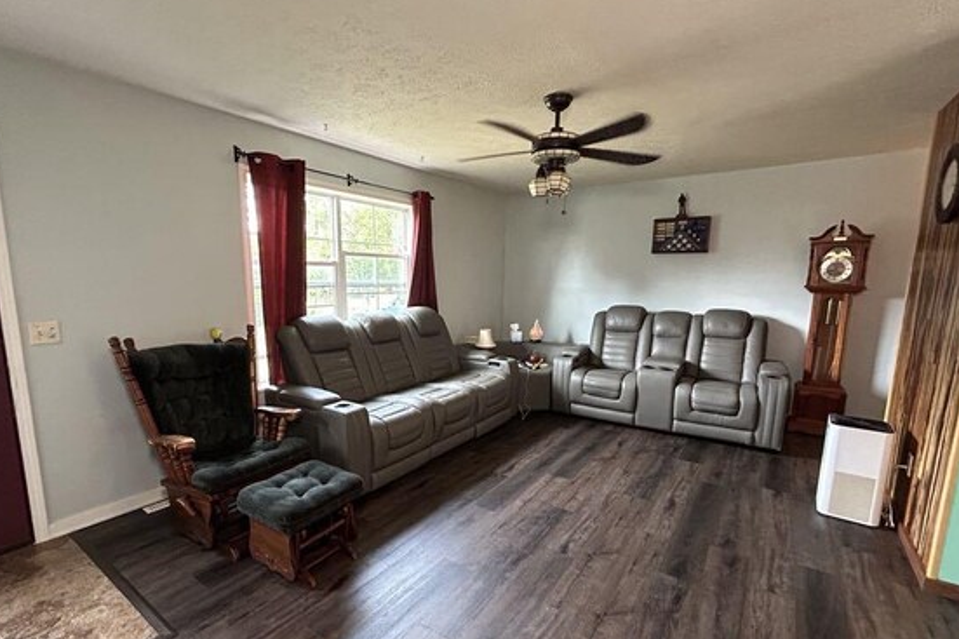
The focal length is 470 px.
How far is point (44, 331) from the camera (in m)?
2.371
